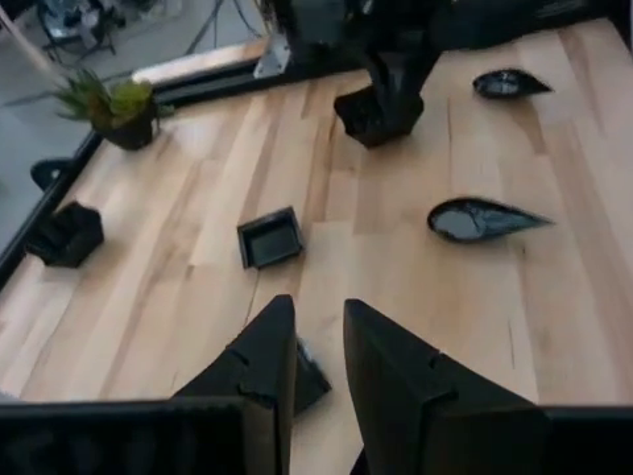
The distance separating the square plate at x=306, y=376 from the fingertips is 9 in.
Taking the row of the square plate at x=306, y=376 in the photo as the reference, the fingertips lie above it.
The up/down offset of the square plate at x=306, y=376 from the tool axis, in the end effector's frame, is 6 in down.
